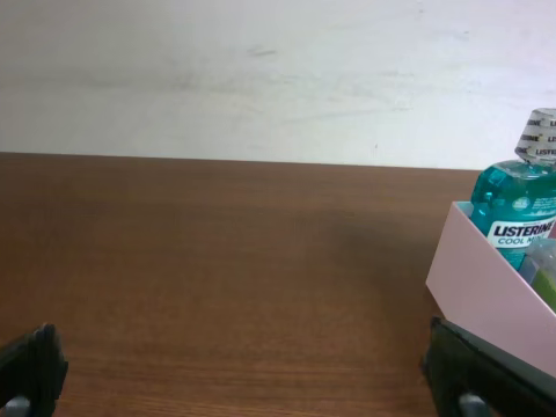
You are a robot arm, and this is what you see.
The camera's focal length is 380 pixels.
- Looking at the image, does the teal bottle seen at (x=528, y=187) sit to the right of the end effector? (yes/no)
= Yes
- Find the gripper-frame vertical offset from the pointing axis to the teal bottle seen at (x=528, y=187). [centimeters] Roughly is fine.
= 3 down
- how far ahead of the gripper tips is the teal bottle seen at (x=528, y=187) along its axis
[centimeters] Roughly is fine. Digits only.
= 18
